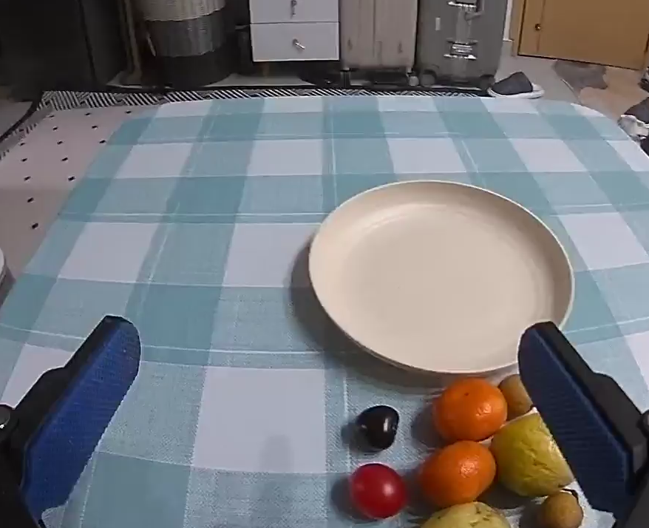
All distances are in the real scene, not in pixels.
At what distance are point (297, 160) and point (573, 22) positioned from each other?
2.470 metres

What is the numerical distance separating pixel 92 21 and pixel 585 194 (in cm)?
217.5

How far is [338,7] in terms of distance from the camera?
1700 mm

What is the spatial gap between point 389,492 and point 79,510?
19.8 cm

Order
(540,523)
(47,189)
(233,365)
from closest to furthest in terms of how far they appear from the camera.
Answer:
(540,523), (233,365), (47,189)

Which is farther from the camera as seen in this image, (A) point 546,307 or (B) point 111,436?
(A) point 546,307

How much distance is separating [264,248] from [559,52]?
260.6cm

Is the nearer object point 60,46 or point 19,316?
point 19,316

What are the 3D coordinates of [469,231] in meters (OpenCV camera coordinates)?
(0.137, -0.028, 0.417)

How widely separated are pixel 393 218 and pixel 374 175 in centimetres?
9.5

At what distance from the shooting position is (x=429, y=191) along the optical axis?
443 mm

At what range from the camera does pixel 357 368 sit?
0.332 metres

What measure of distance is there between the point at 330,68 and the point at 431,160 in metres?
1.642

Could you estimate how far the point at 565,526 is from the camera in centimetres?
20.9

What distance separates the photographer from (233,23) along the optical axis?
1887 mm

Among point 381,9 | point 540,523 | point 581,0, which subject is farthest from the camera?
point 581,0

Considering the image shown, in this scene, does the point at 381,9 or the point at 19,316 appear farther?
the point at 381,9

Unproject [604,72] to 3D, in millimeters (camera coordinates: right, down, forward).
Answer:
(1691, -1080, 2170)

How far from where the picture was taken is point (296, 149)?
55.3cm

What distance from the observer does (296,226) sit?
1.472 ft

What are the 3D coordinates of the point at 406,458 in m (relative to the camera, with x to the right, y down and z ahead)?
(0.053, 0.130, 0.279)

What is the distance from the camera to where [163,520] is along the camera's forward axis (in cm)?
24.4

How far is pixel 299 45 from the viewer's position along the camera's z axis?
6.051 feet
